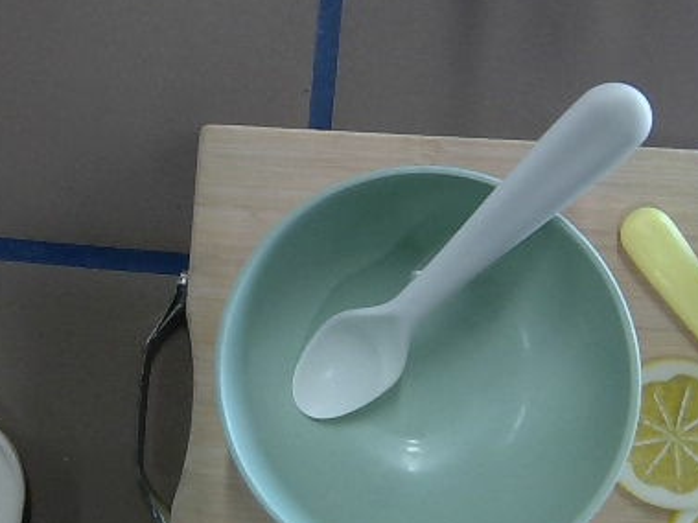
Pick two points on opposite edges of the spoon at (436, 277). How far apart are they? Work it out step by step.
Physical size: about 16.0 cm
Endpoints: (301, 410), (630, 88)
Apparent size = sqrt((630 - 301)^2 + (410 - 88)^2) = 460 px
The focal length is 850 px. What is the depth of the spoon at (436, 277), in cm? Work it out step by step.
Depth = focal length * physical size / apparent size = 850 * 16.0 / 460 = 29.6 cm
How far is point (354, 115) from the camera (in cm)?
36.9
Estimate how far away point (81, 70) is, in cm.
38.0
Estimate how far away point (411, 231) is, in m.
0.312
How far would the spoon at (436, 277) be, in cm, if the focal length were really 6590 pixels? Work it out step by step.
Depth = focal length * physical size / apparent size = 6590 * 16.0 / 460 = 229.2 cm
